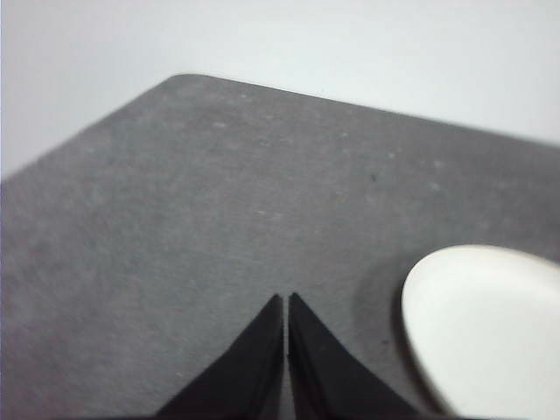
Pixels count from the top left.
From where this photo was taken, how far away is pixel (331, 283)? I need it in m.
0.307 m
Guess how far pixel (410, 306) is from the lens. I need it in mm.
272 mm
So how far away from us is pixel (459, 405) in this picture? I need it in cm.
23.6 cm
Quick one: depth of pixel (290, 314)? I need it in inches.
4.6 in
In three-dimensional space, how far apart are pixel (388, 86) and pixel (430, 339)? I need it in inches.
20.1 in
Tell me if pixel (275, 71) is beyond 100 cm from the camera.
No
